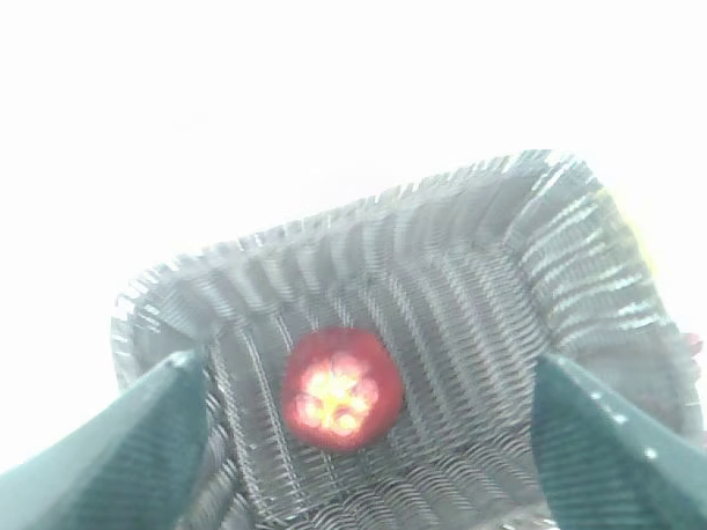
nearer to lens (the woven basket floor at pixel column 471, row 330 / the point at column 194, row 425) = point at column 194, row 425
front-most of the point at column 579, row 466, the point at column 267, row 366 = point at column 579, row 466
depth at the point at column 156, row 405 (metres) = 0.096
the point at column 41, row 350-the point at column 185, row 500 closer to camera = point at column 185, row 500
the point at column 344, row 301 depth (metres) = 0.276
measured distance the woven basket floor at pixel column 471, row 330 to the point at column 344, row 301 (metres) = 0.066
